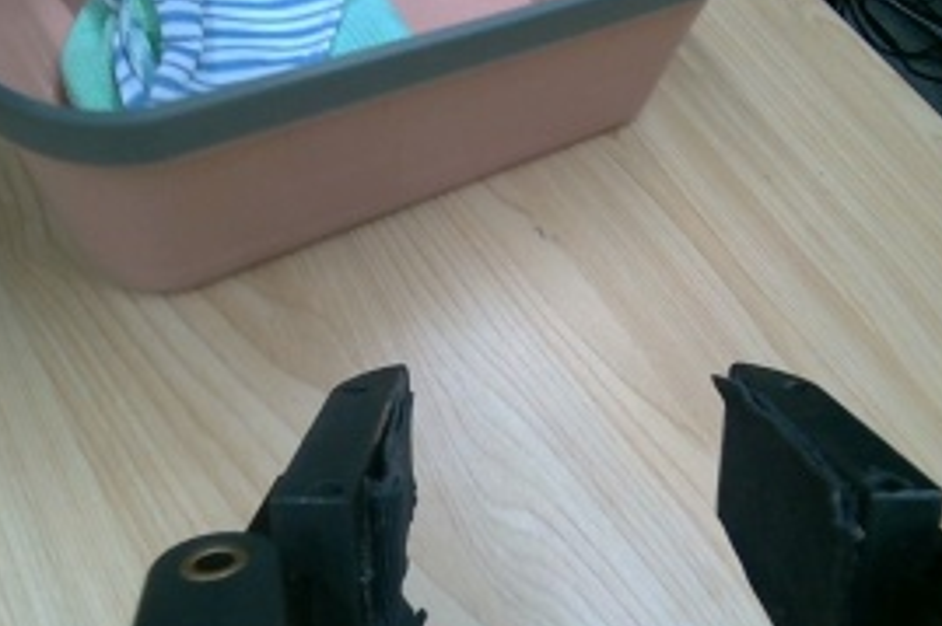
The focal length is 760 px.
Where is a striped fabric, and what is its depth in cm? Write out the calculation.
Pixel: (229, 15)
Endpoints: (113, 29), (334, 29)
Span in pixels = 334 - 113 = 221 px
Real span ~ 8.4 cm
Distance = focal length * real span / span in pixels = 760 * 8.4 / 221 = 28.9 cm
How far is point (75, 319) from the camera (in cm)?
24.7
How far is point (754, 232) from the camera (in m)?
0.330
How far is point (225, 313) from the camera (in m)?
0.259
